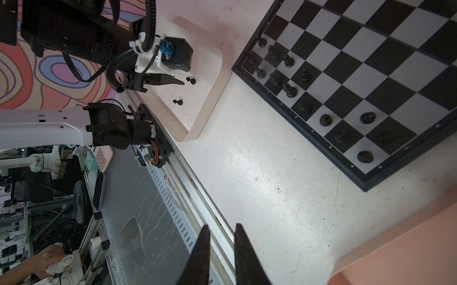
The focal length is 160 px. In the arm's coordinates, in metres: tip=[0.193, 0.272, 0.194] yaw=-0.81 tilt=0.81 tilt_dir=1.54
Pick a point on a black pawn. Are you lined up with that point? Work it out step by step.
Black pawn: pixel (326, 119)
Where the gripper would land if it went straight down: (290, 185)
Gap right in the picture ≈ 0.050 m
Gap up in the picture ≈ 0.085 m
Picture right, in the arm's axes = (cos(yaw), sin(yaw)) = (cos(-0.81), sin(-0.81)) = (0.689, -0.724)
Picture up, in the arm's axes = (-sin(yaw), cos(yaw)) = (0.724, 0.689)
Move = gap right × picture right + gap up × picture up = 0.050 × (0.689, -0.724) + 0.085 × (0.724, 0.689) = (0.096, 0.022) m
Goal = tip + move = (0.193, 0.272) + (0.096, 0.022) = (0.289, 0.294) m
Distance to move = √(0.096² + 0.022²) = 0.098 m
Lined up (within 0.02 m)? 0.098 ≥ 0.02, so no
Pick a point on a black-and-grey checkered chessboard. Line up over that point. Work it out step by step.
Black-and-grey checkered chessboard: pixel (375, 50)
Where the gripper would land if it went straight down: (290, 185)
Gap right in the picture ≈ 0.097 m
Gap up in the picture ≈ 0.149 m
Picture right, in the arm's axes = (cos(yaw), sin(yaw)) = (cos(-0.81), sin(-0.81)) = (0.689, -0.724)
Picture up, in the arm's axes = (-sin(yaw), cos(yaw)) = (0.724, 0.689)
Move = gap right × picture right + gap up × picture up = 0.097 × (0.689, -0.724) + 0.149 × (0.724, 0.689) = (0.175, 0.032) m
Goal = tip + move = (0.193, 0.272) + (0.175, 0.032) = (0.368, 0.304) m
Distance to move = √(0.175² + 0.032²) = 0.178 m
Already lined up (within 0.02 m)? 0.178 ≥ 0.02, so no
